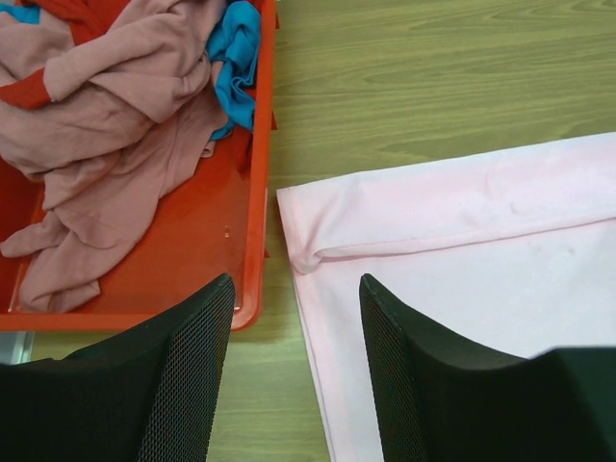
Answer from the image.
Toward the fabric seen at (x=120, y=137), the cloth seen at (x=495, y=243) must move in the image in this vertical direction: up.
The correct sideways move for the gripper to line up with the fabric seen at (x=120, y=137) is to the left.
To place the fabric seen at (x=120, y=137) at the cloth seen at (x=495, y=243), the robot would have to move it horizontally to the right in the image.
